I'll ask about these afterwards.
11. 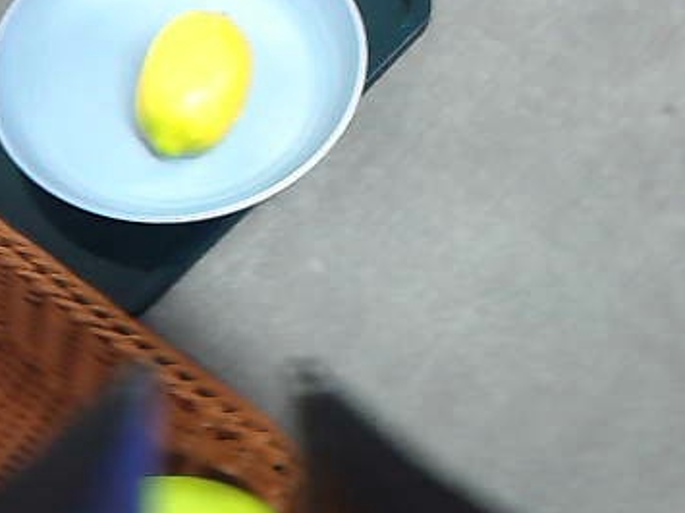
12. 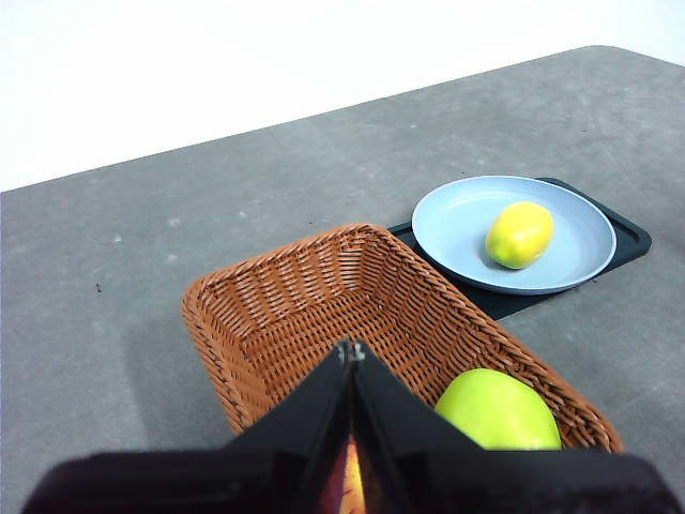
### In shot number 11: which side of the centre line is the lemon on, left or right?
Left

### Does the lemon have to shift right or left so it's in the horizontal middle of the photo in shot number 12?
Left

